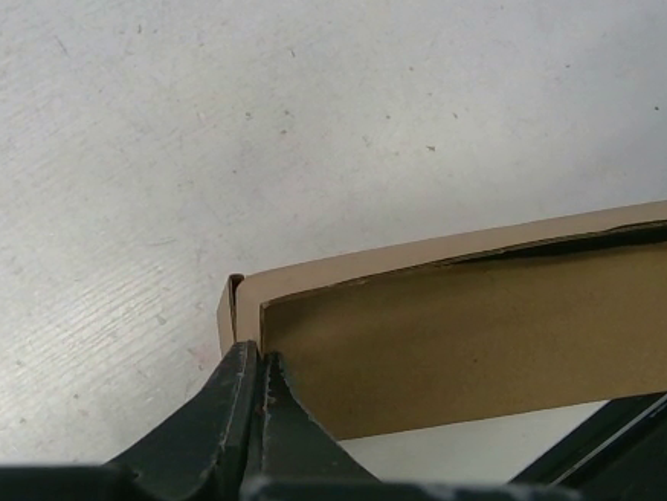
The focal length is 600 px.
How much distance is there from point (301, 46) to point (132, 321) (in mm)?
151

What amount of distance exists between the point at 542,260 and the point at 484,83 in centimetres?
14.6

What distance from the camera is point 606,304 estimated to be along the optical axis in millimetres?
190

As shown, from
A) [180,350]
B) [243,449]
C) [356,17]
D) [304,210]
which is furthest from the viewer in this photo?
[356,17]

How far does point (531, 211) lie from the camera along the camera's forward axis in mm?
300

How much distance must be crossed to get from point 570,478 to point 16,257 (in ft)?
0.883

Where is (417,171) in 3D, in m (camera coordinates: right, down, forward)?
(0.039, -0.037, 0.292)

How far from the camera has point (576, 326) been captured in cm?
18.8

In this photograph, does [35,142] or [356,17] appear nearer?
[35,142]

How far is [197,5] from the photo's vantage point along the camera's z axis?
284 millimetres

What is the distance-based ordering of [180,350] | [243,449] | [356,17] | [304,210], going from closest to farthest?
[243,449] < [180,350] < [304,210] < [356,17]

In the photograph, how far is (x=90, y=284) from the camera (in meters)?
0.250

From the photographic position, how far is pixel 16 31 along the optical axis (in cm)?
26.3

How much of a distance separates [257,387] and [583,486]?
0.757 feet

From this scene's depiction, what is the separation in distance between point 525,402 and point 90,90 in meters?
0.220

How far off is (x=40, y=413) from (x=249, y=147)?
147 mm

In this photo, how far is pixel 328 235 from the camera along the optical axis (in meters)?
0.277

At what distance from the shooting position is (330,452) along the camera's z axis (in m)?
0.082

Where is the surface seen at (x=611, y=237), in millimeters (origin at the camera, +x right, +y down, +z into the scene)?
(87, -4, 197)

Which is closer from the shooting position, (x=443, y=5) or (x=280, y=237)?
(x=280, y=237)

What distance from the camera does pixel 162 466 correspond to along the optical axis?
0.073 meters

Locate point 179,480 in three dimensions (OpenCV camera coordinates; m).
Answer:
(-0.018, 0.027, 0.067)

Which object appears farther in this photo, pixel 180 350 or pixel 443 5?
pixel 443 5
